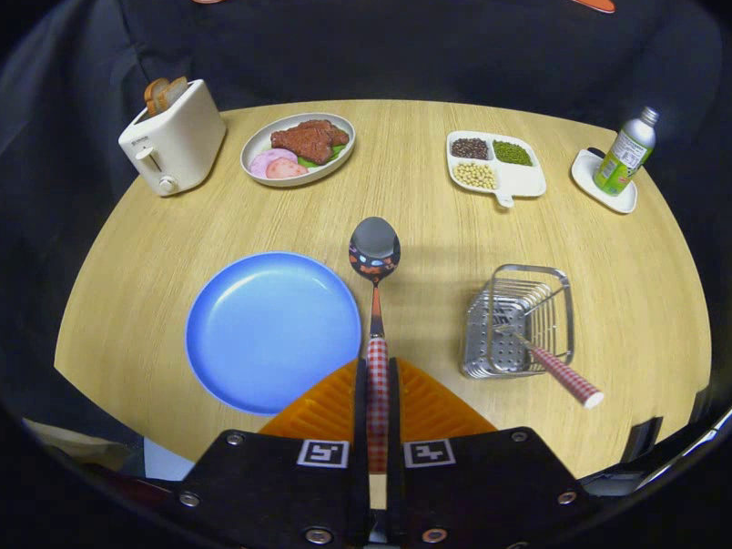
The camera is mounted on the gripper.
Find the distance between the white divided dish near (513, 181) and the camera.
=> about 15 inches
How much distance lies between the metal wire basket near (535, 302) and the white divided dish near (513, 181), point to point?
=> about 8 inches
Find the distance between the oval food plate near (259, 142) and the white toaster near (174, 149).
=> about 7 inches
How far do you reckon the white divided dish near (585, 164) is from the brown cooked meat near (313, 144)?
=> about 19 inches
